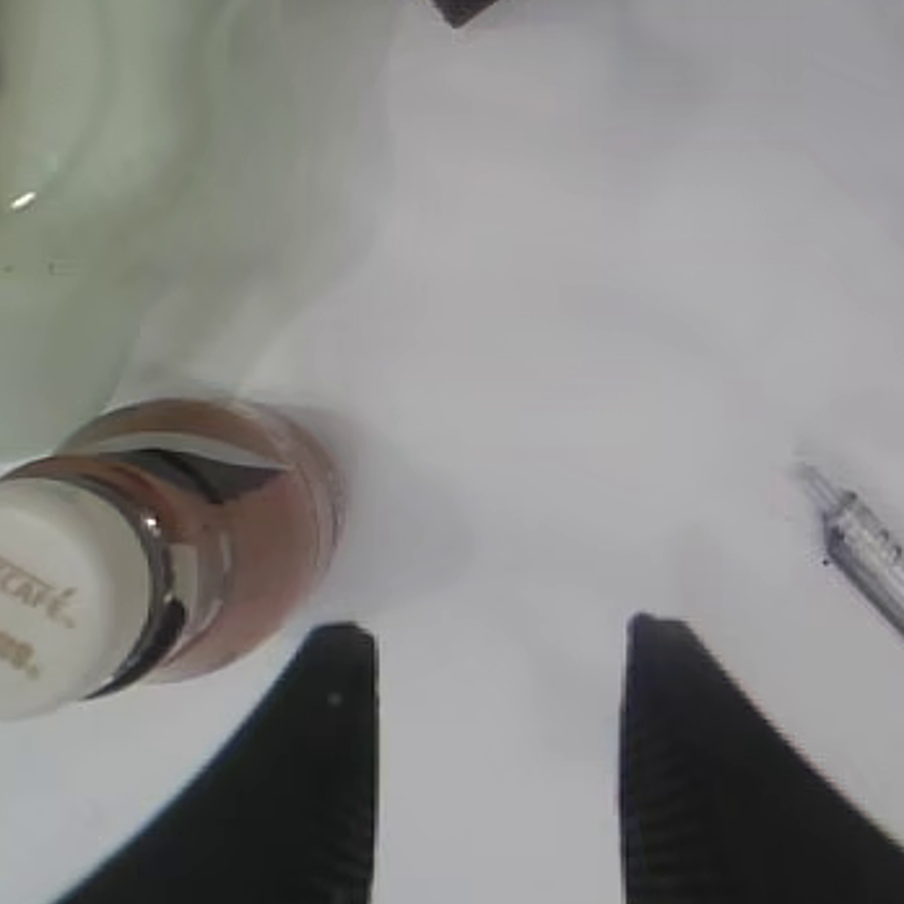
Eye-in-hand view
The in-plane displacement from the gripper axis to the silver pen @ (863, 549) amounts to 10 cm to the right and 8 cm down.
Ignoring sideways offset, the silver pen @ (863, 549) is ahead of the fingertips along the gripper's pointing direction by 19 cm.
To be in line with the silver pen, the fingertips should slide 10 cm to the right.
